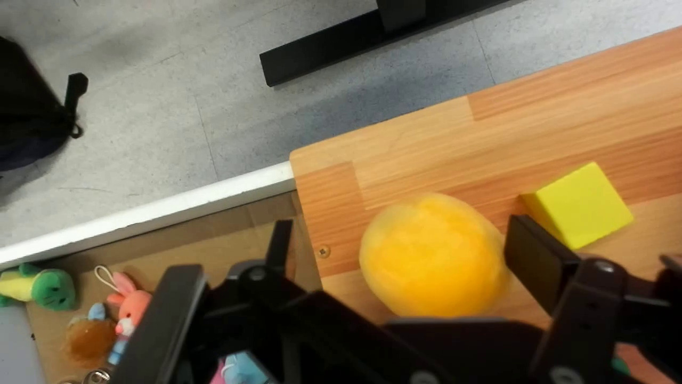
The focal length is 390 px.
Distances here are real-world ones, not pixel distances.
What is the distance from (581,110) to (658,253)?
0.256 feet

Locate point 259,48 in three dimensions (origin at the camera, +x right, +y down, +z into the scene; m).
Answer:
(-0.175, -0.312, 0.849)

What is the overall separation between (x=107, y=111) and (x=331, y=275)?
92.7 centimetres

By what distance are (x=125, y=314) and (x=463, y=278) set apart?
0.992 ft

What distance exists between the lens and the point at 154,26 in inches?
35.76

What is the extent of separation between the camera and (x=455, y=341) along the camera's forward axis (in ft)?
0.28

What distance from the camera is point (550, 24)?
0.72 metres

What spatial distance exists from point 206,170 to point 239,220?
1.918 feet

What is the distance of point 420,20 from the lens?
731 mm

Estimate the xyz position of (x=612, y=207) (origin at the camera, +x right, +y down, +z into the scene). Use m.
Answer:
(0.115, 0.006, 0.165)

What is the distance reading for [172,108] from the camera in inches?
35.19

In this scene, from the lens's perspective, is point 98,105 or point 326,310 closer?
point 326,310

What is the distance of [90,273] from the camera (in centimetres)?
36.7

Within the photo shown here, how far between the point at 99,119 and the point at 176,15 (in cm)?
30.9

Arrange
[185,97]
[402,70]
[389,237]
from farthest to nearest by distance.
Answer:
[185,97] > [402,70] > [389,237]

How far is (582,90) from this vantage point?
0.20 metres

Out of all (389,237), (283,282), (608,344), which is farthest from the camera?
(389,237)

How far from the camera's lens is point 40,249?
11.49 inches

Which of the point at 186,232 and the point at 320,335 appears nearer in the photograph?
the point at 320,335

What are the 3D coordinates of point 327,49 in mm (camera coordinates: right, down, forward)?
(-25, -286, 786)

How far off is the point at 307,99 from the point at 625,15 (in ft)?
1.97

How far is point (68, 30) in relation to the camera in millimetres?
962
